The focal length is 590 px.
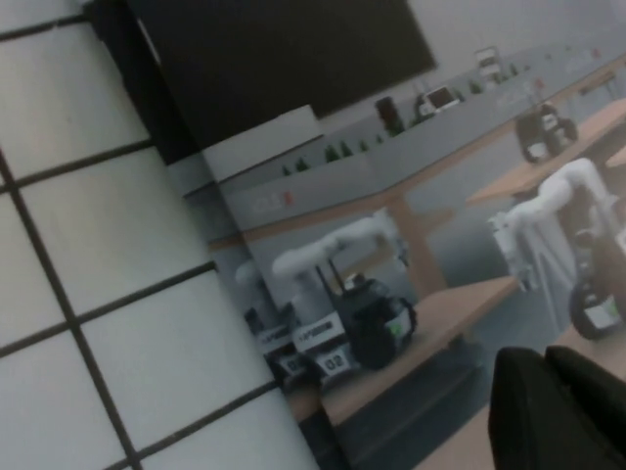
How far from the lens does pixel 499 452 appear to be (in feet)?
0.352

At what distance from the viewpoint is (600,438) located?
3.13 inches

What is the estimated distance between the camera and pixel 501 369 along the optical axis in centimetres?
10.9

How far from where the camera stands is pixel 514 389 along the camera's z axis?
0.098 metres

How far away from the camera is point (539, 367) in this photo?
10.0 cm

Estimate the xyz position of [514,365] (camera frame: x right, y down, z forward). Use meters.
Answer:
(0.035, 0.021, 0.102)

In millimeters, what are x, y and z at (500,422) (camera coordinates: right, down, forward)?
(34, 32, 108)

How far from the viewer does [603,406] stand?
0.293ft

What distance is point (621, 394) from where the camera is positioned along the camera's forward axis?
90mm

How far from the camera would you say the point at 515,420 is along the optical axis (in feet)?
0.305

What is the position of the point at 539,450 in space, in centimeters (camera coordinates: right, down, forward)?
(2.9, 2.7, 7.6)

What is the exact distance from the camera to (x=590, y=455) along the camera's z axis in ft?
0.246
